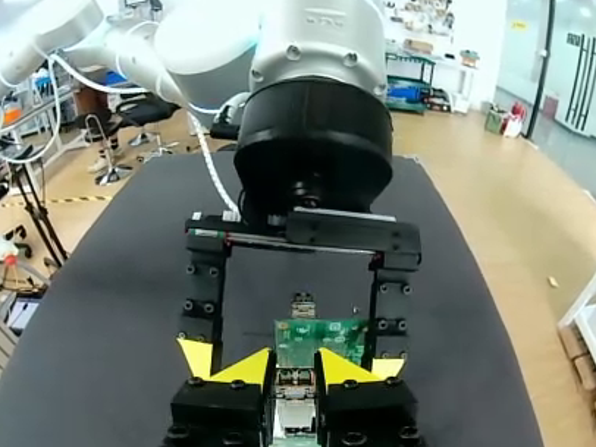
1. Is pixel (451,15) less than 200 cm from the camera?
No
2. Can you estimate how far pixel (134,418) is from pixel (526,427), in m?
About 0.421 m
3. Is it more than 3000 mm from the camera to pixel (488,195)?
No
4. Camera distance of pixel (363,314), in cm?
About 35.8 cm
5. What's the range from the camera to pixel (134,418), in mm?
About 241 mm
